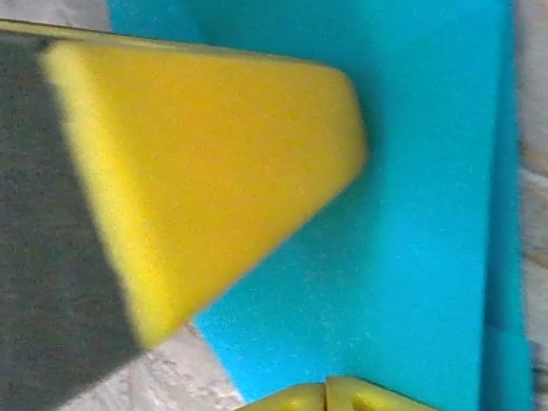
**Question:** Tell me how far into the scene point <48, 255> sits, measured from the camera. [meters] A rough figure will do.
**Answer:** 0.06 meters from the camera.

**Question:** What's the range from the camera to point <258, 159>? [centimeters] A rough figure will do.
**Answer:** About 7 centimeters from the camera.

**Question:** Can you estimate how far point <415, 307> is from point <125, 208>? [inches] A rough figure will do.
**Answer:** 2 inches

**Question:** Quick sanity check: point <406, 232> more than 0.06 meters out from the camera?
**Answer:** Yep.

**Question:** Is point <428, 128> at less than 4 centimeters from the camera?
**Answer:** Nope.

